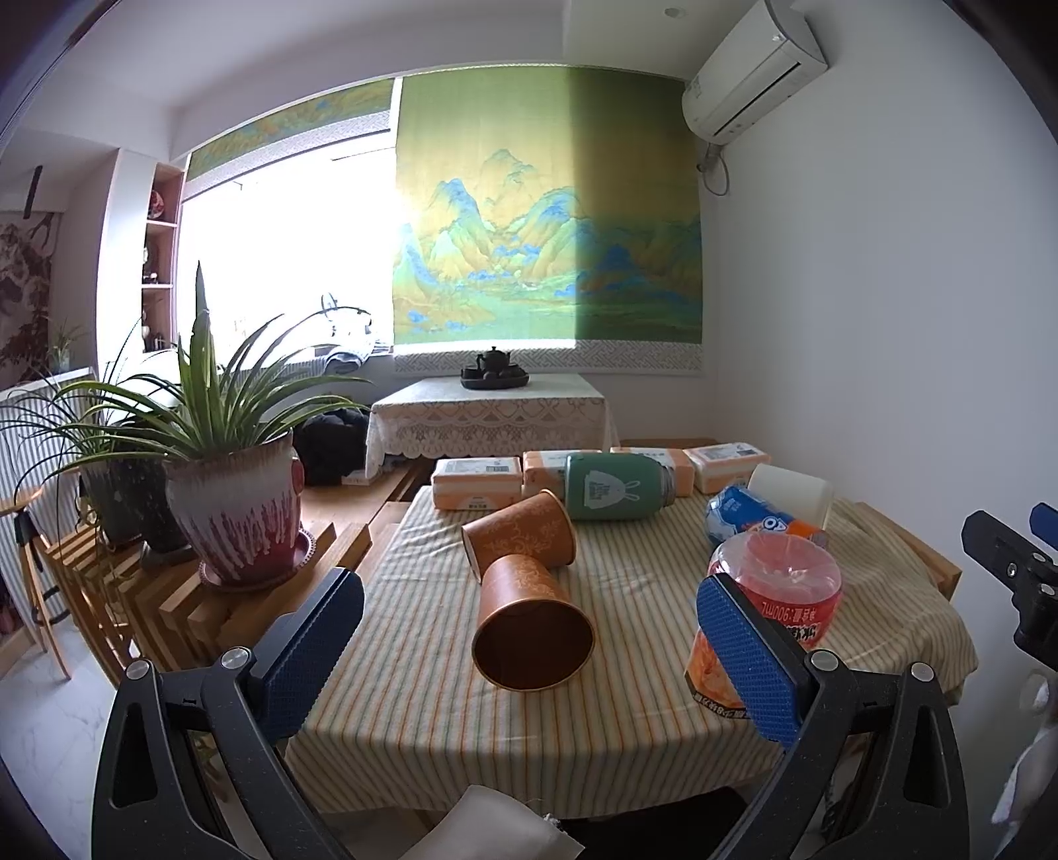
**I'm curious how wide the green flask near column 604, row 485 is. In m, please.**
The green flask near column 604, row 485 is roughly 0.075m across.

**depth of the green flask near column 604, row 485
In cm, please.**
The green flask near column 604, row 485 sits 43.2cm from the camera.

